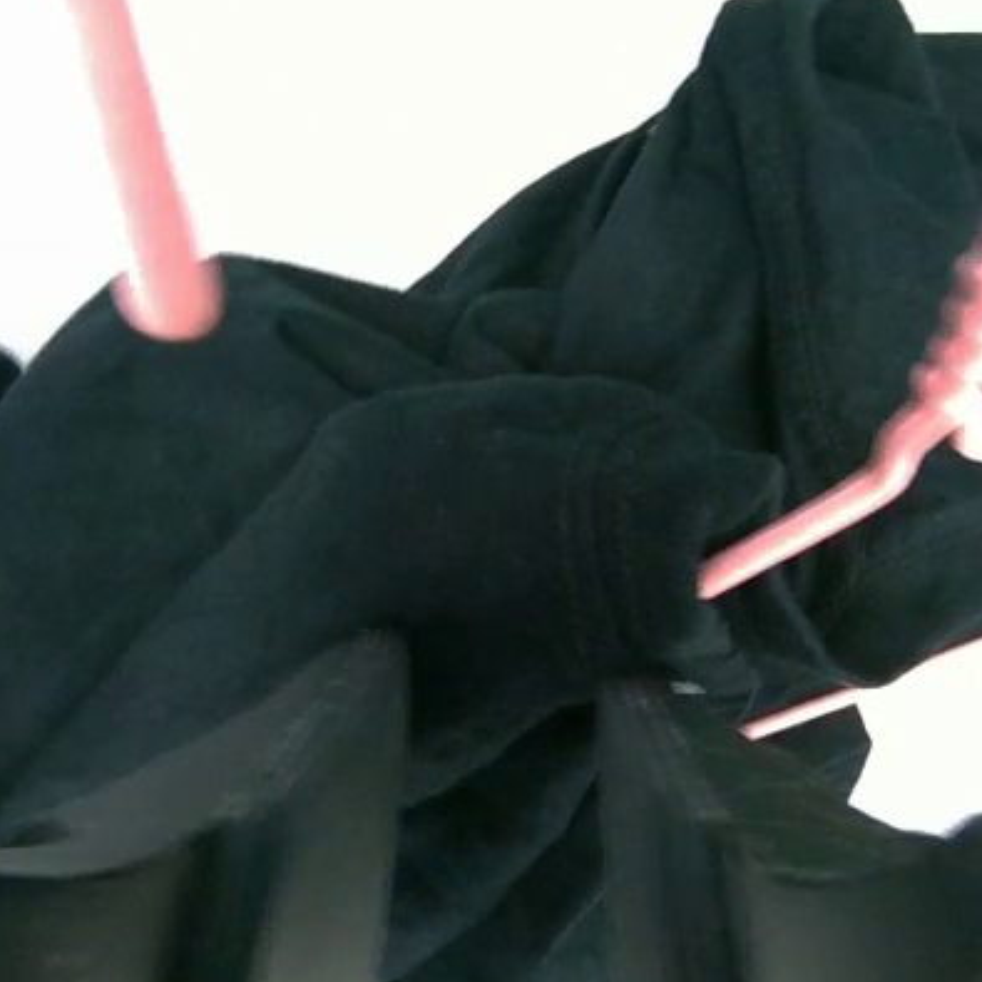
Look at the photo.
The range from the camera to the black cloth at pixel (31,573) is 16.6 centimeters.
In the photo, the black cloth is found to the left of the gripper.
